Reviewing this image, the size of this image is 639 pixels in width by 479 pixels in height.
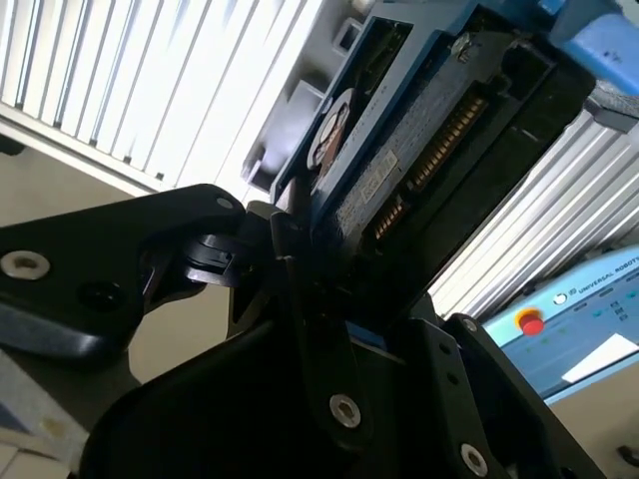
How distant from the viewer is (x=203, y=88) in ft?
1.387

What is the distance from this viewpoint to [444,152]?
90mm

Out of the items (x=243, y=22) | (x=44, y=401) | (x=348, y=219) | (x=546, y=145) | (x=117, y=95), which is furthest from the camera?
(x=117, y=95)

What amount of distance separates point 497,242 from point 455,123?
19.00 inches

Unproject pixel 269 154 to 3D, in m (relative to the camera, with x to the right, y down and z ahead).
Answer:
(-0.059, -0.102, 0.452)

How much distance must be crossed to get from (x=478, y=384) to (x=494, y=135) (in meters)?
0.063

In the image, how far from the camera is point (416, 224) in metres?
0.094

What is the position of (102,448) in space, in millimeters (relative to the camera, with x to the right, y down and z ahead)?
(-28, 27, 51)

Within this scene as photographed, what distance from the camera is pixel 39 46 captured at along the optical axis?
0.401 m

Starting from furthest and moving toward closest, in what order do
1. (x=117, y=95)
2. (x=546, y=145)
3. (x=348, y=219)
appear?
(x=117, y=95) → (x=348, y=219) → (x=546, y=145)

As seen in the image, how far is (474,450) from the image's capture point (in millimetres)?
69

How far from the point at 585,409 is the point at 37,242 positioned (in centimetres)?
245.8

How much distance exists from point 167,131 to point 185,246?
1.310 feet

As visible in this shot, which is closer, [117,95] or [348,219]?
[348,219]

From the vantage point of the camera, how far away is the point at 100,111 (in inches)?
17.11

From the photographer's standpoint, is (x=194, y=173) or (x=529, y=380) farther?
(x=529, y=380)

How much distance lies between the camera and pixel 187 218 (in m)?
0.091

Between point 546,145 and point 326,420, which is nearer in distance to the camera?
point 326,420

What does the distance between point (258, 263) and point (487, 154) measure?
0.205ft

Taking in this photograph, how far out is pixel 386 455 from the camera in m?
0.068

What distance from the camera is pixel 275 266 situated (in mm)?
98

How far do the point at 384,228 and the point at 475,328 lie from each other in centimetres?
4.4

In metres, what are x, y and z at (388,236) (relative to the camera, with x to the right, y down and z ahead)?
(0.017, -0.002, 0.099)
